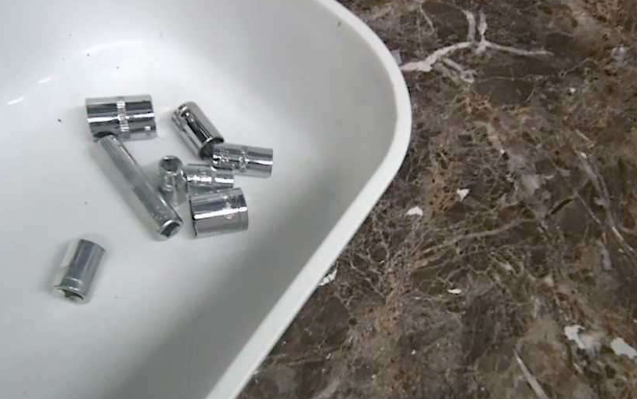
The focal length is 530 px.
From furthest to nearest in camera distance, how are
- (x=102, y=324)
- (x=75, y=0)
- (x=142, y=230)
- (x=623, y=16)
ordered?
(x=623, y=16) → (x=75, y=0) → (x=142, y=230) → (x=102, y=324)

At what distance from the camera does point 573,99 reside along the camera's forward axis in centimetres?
30.7

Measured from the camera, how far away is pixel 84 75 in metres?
0.243

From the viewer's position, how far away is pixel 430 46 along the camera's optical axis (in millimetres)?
307

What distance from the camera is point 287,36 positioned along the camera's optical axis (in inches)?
8.57

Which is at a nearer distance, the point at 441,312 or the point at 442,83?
the point at 441,312

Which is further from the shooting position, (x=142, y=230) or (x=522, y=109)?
(x=522, y=109)

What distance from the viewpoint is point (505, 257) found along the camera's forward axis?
0.795 feet

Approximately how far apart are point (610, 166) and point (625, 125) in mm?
35

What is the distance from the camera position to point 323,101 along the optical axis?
0.221m

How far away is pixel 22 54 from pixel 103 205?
0.067m

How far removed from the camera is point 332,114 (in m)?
0.220

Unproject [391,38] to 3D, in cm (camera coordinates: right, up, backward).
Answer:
(4.1, 8.1, -30.4)

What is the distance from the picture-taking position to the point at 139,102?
0.229 metres

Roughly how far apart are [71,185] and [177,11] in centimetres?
8.1

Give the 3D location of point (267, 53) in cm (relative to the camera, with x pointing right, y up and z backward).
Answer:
(-2.0, 5.4, -22.7)

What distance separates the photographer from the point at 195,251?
213mm

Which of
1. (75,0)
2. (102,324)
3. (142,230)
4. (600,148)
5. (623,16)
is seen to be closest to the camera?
(102,324)

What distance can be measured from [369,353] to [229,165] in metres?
0.095

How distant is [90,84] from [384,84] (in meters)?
0.130

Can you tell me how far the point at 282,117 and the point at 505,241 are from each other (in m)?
0.117

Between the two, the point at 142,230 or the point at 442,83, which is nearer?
the point at 142,230

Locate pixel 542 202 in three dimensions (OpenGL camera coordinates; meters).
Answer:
(0.114, -0.002, -0.264)
